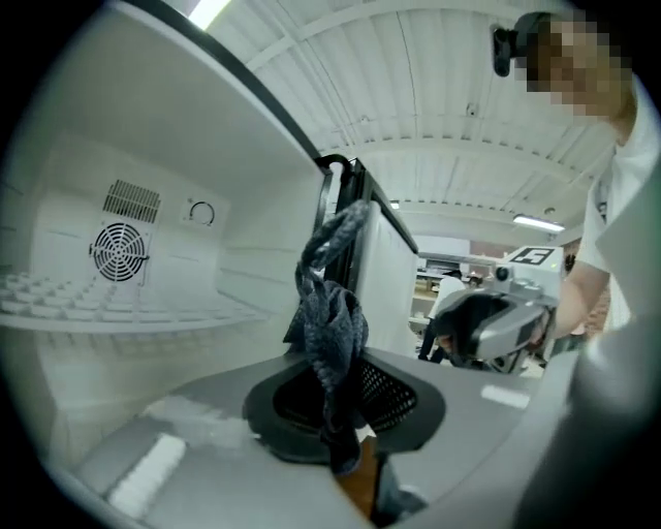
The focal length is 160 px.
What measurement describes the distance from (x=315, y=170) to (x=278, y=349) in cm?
23.4

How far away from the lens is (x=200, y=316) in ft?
0.426

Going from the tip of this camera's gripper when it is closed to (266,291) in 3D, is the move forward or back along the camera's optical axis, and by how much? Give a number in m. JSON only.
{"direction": "forward", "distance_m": 0.085}

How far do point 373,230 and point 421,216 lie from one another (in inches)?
135.32

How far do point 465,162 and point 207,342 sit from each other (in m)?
2.867

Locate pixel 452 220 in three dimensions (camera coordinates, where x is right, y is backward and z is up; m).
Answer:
(2.388, -2.676, 0.988)

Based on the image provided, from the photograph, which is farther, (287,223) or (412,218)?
(412,218)

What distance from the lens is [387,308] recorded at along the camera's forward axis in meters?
0.296

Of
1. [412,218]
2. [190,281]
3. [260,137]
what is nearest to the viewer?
[260,137]

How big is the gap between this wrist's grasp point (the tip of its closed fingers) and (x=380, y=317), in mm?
173

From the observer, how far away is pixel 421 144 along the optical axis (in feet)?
4.696

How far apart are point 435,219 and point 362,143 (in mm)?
2145

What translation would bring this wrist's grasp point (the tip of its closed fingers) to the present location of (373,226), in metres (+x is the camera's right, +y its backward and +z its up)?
(0.042, -0.093, 0.110)

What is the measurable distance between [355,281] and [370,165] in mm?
2593

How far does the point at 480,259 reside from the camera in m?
2.157

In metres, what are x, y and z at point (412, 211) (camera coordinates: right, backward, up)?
(1.548, -2.862, 1.164)

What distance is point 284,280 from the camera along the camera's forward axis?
186 mm

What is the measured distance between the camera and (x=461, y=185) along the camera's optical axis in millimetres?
1950

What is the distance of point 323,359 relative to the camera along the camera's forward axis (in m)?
0.085

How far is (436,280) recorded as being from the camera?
2372 mm

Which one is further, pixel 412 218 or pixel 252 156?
pixel 412 218

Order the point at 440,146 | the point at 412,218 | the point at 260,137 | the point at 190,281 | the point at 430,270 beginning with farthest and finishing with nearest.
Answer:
1. the point at 412,218
2. the point at 430,270
3. the point at 440,146
4. the point at 190,281
5. the point at 260,137

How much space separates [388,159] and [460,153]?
3.201 ft

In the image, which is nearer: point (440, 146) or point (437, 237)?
point (440, 146)

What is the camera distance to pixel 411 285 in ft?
1.479

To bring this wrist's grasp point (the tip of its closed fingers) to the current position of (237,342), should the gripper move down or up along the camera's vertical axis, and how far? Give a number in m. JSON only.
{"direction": "down", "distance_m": 0.064}

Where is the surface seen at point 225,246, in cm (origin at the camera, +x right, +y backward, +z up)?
(-20.4, -25.2, 4.1)
